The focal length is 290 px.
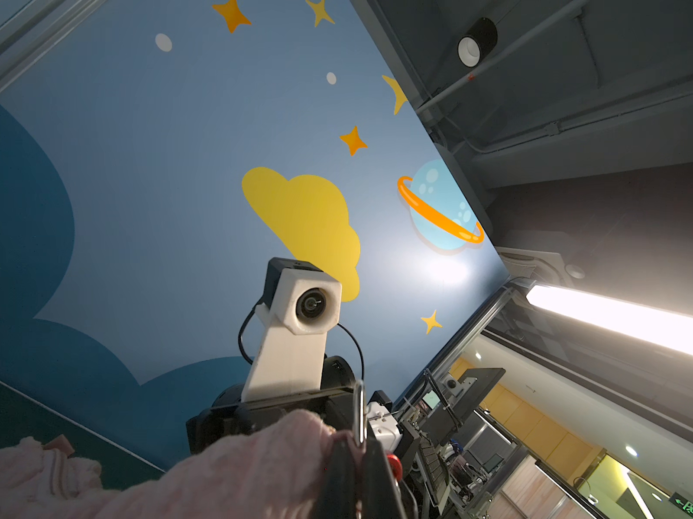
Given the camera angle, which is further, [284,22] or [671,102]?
[671,102]

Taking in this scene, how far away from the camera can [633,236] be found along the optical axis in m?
1.734

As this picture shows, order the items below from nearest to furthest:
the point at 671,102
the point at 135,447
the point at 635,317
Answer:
the point at 635,317
the point at 135,447
the point at 671,102

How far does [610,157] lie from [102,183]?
2.247m

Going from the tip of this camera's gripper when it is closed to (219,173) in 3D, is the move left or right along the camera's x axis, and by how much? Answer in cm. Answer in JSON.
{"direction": "left", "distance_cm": 25.2}

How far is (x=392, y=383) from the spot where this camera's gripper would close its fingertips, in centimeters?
73.7

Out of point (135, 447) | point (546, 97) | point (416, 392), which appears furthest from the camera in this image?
point (546, 97)

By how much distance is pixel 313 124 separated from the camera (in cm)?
62.8

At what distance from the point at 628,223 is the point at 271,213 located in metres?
2.248

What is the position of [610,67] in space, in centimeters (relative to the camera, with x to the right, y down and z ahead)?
(140.3, -95.1, 153.8)

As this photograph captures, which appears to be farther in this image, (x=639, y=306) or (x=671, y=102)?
(x=671, y=102)

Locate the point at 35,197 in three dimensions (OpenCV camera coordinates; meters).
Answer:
(-0.518, -0.096, 0.526)

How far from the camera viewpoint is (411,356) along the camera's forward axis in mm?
773

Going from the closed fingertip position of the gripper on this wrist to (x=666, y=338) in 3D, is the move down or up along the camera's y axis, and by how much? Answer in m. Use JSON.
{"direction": "down", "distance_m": 0.071}

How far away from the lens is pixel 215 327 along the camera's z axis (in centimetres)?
63.3

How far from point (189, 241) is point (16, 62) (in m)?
0.327

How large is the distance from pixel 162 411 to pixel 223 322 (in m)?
0.218

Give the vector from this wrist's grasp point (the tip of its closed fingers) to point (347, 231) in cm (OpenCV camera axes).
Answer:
(-0.1, -11.4, 58.9)

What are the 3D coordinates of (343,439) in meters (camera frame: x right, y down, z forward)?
(-0.001, 0.055, 0.092)

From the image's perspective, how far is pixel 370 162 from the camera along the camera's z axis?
2.195 feet

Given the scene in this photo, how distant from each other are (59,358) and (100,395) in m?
0.097

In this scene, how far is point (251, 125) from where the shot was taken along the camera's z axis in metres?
0.601

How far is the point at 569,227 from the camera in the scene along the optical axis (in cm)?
205.9

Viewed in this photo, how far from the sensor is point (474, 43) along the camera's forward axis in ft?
4.931

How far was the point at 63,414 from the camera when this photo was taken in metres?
0.567

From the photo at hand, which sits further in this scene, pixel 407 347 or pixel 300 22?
pixel 407 347

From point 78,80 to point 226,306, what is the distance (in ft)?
1.395
